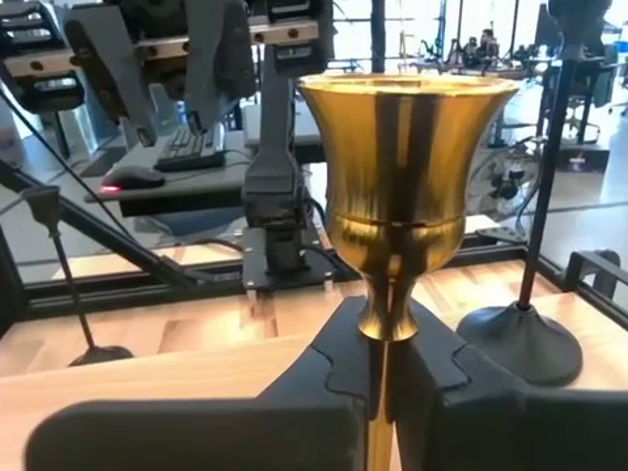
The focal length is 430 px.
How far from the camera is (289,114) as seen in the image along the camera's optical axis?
0.564m

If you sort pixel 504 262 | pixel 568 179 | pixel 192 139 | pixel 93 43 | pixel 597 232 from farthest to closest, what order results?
pixel 568 179 → pixel 597 232 → pixel 192 139 → pixel 504 262 → pixel 93 43

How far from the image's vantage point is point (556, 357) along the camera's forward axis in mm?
228

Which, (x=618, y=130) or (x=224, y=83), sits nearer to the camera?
(x=224, y=83)

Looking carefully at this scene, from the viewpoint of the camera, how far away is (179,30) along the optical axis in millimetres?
245

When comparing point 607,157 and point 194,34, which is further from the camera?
point 607,157

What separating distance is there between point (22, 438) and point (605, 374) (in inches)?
12.06

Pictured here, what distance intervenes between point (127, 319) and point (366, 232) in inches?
21.86

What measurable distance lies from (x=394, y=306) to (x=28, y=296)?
63.4cm

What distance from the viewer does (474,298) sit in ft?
1.818

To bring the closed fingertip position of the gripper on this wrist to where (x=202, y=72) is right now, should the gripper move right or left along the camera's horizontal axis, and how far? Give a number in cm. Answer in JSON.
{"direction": "left", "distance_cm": 7.3}

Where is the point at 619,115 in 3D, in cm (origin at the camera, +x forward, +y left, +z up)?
(524.4, -394.4, 154.6)

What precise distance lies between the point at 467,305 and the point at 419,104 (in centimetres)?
52.0

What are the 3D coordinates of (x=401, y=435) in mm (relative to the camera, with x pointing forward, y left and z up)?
(79, -17, -38)

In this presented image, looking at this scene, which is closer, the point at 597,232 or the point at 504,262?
the point at 504,262

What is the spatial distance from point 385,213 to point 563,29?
0.521ft

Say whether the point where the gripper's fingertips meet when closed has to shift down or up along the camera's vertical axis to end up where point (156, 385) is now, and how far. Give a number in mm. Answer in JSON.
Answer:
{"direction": "down", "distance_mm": 65}

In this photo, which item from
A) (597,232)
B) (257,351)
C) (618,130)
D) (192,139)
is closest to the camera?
(257,351)

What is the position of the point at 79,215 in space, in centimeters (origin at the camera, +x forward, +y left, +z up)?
(51.3, 27.8, 2.4)

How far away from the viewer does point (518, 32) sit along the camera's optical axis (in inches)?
181.10

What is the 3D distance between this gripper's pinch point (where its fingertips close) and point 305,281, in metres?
0.482

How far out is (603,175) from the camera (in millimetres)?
3917

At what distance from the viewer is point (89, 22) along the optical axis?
221 mm

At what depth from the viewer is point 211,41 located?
226 millimetres

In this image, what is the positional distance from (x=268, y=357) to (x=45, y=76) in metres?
0.207

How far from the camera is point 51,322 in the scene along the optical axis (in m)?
0.554

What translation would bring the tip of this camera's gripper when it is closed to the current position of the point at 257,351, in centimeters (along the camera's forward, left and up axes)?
(15.6, 5.1, -5.3)
